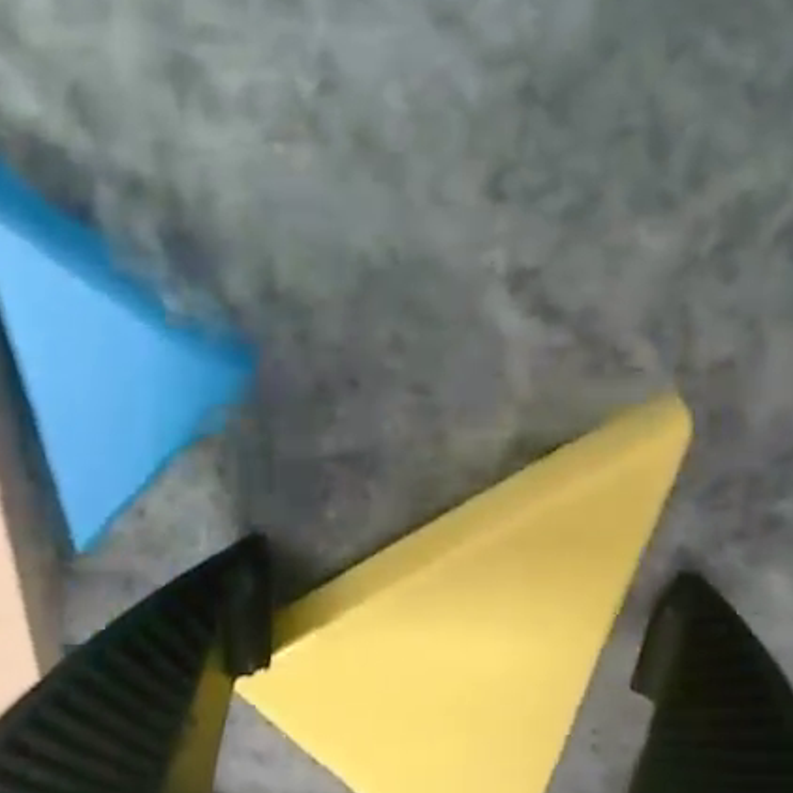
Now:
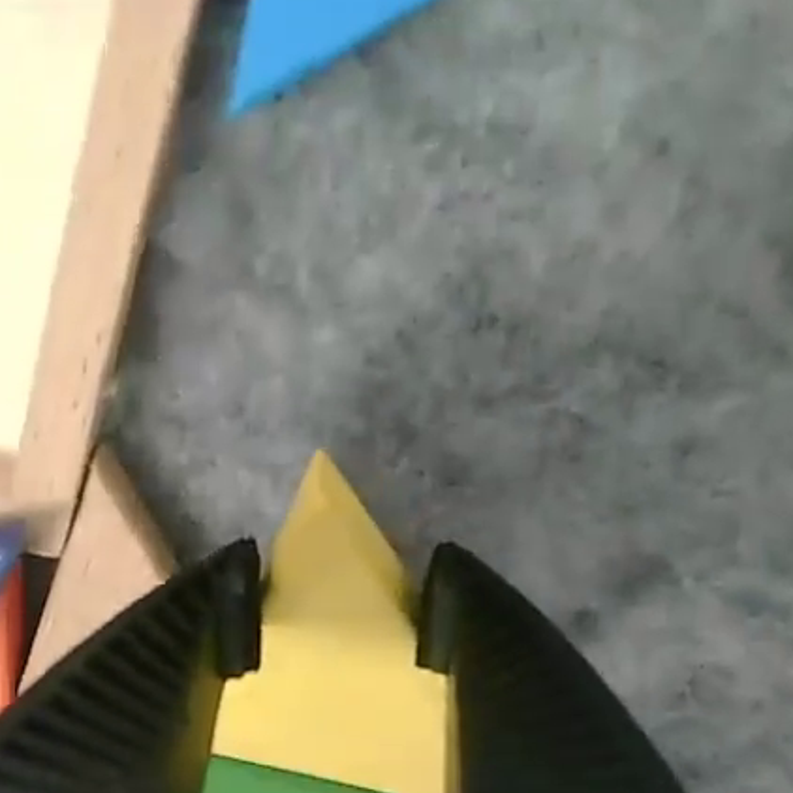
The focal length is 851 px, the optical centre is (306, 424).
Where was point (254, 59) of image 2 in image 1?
[72, 515]
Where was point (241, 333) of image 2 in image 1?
hidden
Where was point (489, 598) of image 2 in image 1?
on the gripper
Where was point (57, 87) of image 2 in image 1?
out of view
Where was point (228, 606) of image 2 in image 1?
on the gripper
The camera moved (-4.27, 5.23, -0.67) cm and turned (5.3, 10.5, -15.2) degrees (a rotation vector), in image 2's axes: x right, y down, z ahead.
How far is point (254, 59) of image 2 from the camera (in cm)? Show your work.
Match in image 1: (72, 515)
Lens distortion: small
Corrected for the turn = (72, 515) rotated by (-5.3, -10.5, 15.2) degrees = (-137, 512)
Disparity in y = 512 − 59 = 453 px
Pixels from centre = 512 − 424 = 88 px
Depth = (focal length × move down − pixels from centre × move ahead) / disparity = (851 × 5.23 − 88 × (-0.67)) / 453 = (4450.73 − (-58.96)) / 453 = 4509.69 / 453 = 10.0 cm
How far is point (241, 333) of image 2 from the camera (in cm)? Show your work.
Match in image 1: hidden, so can't triangulate
Depth ≈ 12.5 cm
